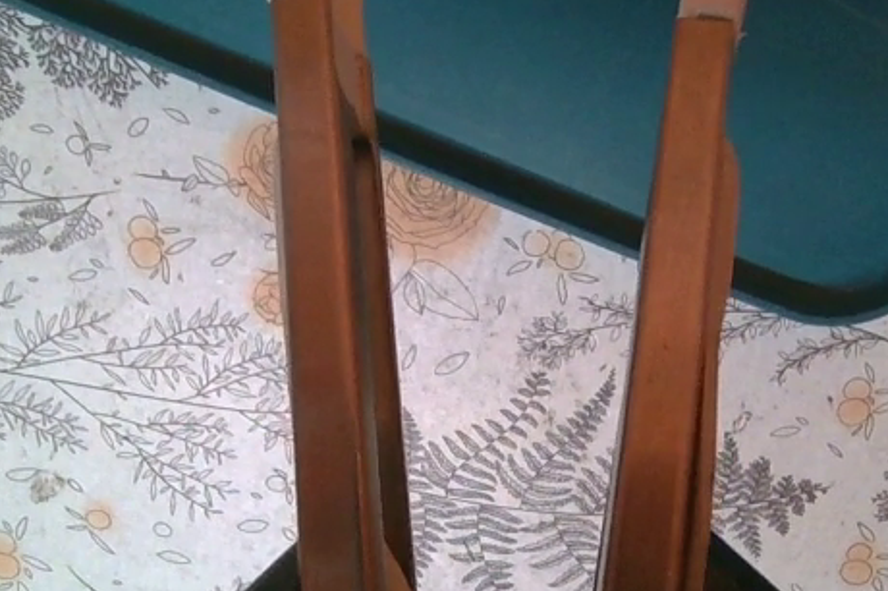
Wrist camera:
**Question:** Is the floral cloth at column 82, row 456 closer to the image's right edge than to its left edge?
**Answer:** No.

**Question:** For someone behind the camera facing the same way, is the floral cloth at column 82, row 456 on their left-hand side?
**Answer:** Yes.

